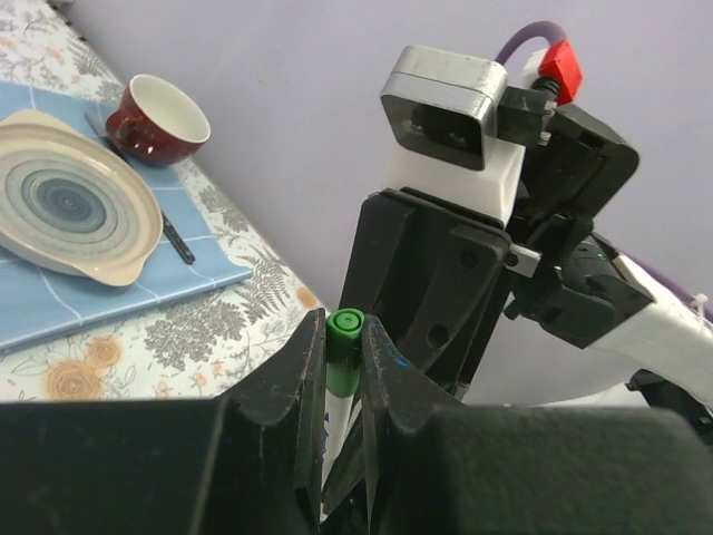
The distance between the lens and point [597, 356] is 66.8 centimetres.
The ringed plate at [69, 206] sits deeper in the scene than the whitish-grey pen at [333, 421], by 28.6 centimetres.
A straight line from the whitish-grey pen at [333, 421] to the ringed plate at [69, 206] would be 41.9 centimetres long.
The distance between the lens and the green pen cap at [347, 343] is 13.4 centimetres.
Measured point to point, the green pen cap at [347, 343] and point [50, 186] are 44.5 centimetres apart.
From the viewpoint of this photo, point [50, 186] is 44.1 centimetres away.
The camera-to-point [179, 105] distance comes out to 59.4 centimetres.
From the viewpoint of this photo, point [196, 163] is 71.5 centimetres away.
